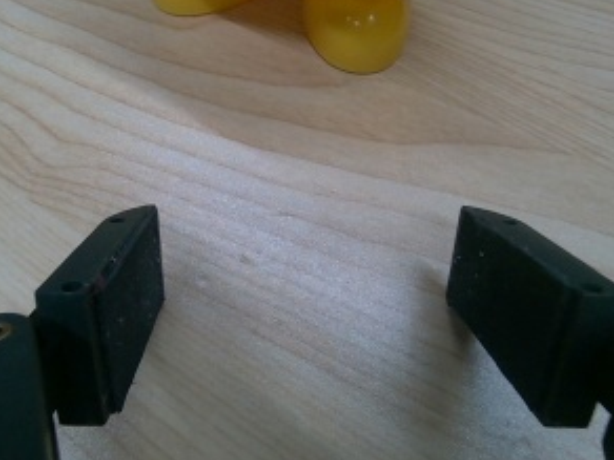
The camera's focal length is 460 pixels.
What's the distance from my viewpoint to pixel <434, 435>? The range from the camera to pixel <434, 435> is 9.5 cm.
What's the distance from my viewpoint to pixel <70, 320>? The range from the camera to pixel <70, 320> is 6.0 cm.
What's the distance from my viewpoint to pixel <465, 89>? The range from the camera to pixel <465, 89> is 14.0 cm.
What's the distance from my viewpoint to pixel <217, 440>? The range from the camera to pixel <217, 440> is 9.1 cm.
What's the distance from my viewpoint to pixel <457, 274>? The range from the camera to pixel <457, 274> is 9.9 cm.
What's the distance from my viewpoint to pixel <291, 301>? The range from the camera to pixel <291, 301> is 10.5 cm.
